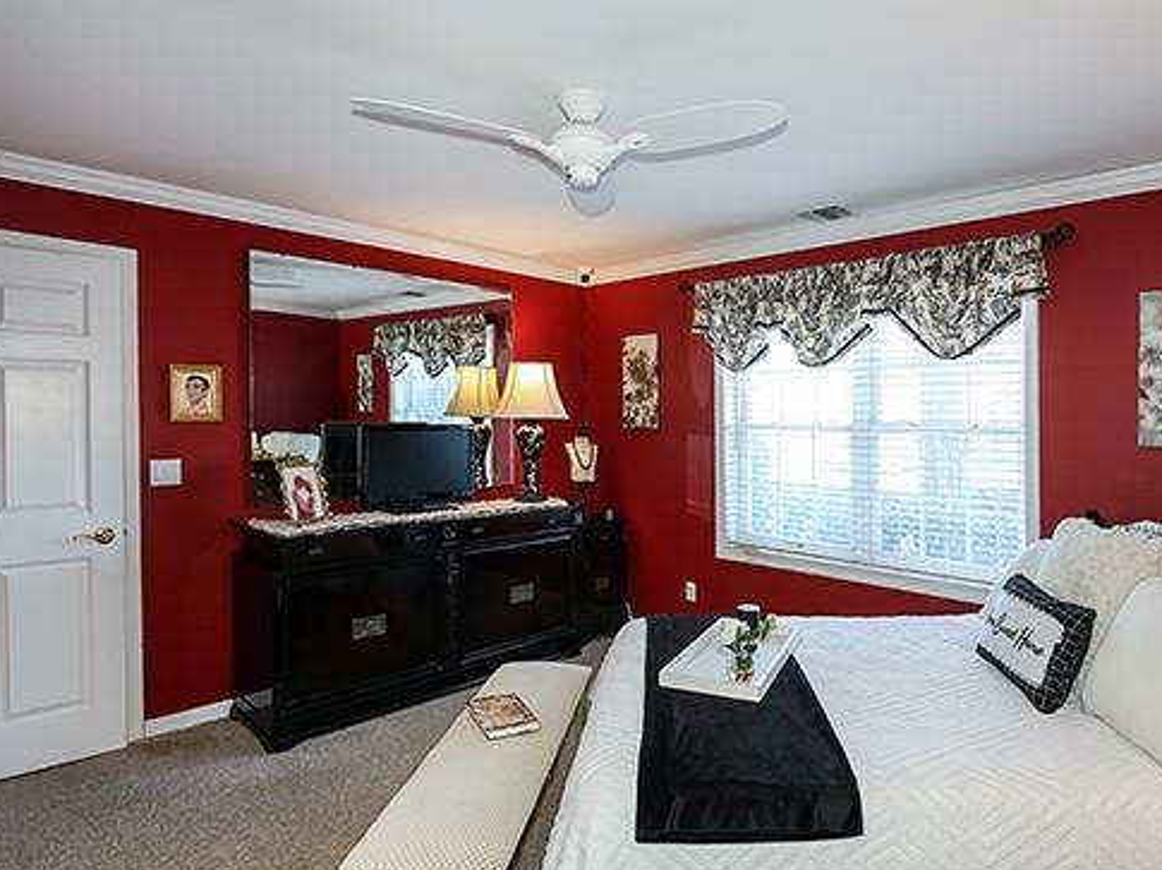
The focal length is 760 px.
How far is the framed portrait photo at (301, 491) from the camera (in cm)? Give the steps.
Opposite edges: (303, 463), (303, 521)
True size ≈ 28.1 cm
Size in the image = 521 - 463 = 58 px
Depth = focal length * true size / size in the image = 760 * 28.1 / 58 = 368.2 cm
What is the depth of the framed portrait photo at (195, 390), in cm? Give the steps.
Opposite edges: (195, 364), (195, 423)
True size ≈ 27.2 cm
Size in the image = 423 - 364 = 59 px
Depth = focal length * true size / size in the image = 760 * 27.2 / 59 = 350.4 cm
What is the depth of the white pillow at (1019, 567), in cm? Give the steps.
Opposite edges: (1050, 540), (980, 617)
True size ≈ 37.3 cm
Size in the image = sqrt((1050 - 980)^2 + (617 - 540)^2) = 104 px
Depth = focal length * true size / size in the image = 760 * 37.3 / 104 = 272.6 cm
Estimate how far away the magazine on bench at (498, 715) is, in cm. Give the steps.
Opposite edges: (471, 720), (534, 712)
True size ≈ 19.6 cm
Size in the image = sqrt((534 - 471)^2 + (720 - 712)^2) = 64 px
Depth = focal length * true size / size in the image = 760 * 19.6 / 64 = 232.8 cm
